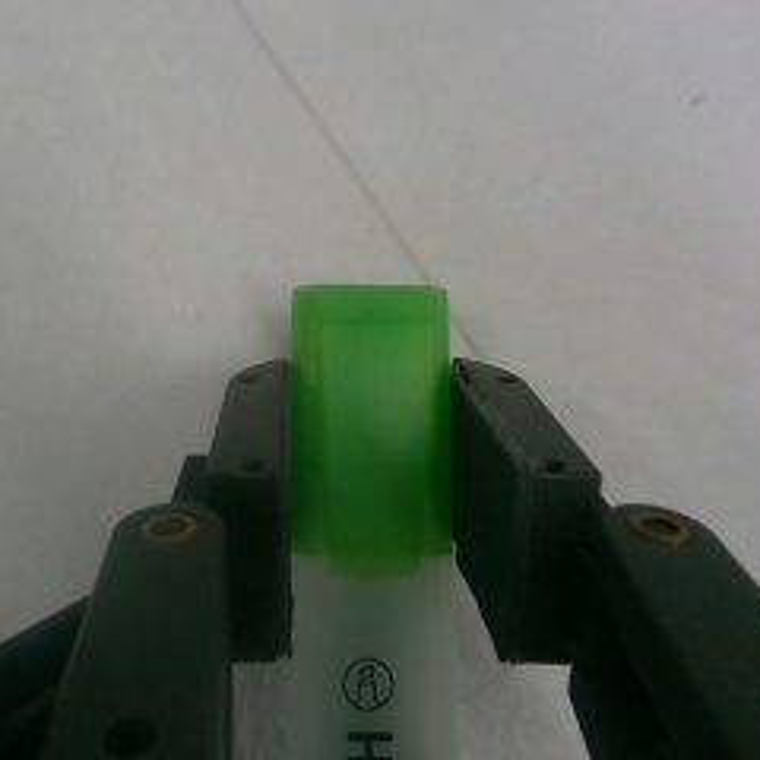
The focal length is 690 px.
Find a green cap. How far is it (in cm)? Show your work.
Position in the image: (368, 327)
Edges: (372, 286), (372, 571)
Size in the image = 571 - 286 = 285 px
Real size ~ 3.5 cm
Distance = focal length * real size / size in the image = 690 * 3.5 / 285 = 8.5 cm
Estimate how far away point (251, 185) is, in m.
0.122
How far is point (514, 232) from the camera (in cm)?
12.3
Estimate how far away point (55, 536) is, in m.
0.114
